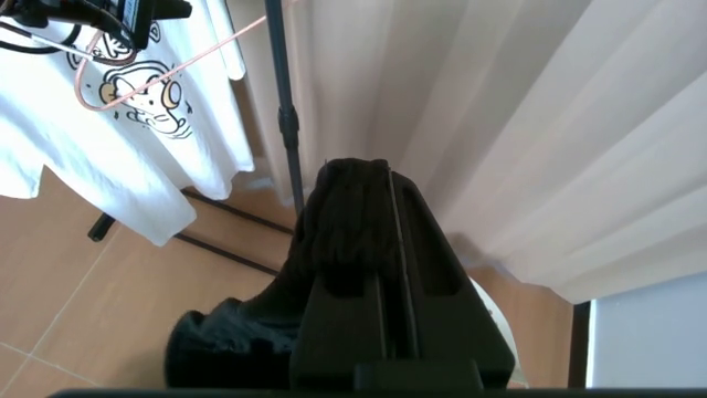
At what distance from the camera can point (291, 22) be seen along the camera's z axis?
26.05 inches

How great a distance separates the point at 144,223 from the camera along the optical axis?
86.5 centimetres

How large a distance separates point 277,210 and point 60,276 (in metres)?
0.765

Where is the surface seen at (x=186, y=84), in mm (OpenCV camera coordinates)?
(-339, -232, 727)

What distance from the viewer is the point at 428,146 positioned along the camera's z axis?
0.840m

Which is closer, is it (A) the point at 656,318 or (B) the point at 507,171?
(B) the point at 507,171

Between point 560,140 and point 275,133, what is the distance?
27.16 inches

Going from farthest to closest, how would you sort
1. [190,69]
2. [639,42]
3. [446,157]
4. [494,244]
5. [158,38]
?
[494,244]
[446,157]
[190,69]
[158,38]
[639,42]

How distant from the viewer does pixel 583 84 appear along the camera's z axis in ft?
1.874

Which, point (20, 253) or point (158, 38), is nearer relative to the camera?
point (158, 38)

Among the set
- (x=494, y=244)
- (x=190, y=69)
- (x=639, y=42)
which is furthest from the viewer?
(x=494, y=244)

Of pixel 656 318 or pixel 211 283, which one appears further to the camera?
pixel 211 283

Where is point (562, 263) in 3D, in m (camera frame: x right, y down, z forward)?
(0.645, 0.199, 1.109)

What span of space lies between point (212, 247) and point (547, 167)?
108.3 centimetres

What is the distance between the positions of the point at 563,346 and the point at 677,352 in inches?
16.01

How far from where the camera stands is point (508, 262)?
4.109ft

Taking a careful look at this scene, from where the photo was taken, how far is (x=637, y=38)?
488mm

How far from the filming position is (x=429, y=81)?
2.176ft

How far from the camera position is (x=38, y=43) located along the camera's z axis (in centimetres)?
48.8

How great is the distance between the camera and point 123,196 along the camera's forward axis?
2.483 feet

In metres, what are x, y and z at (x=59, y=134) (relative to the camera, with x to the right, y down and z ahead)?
(-0.477, -0.105, 0.576)

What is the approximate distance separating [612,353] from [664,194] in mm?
598

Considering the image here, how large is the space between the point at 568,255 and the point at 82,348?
1521 mm
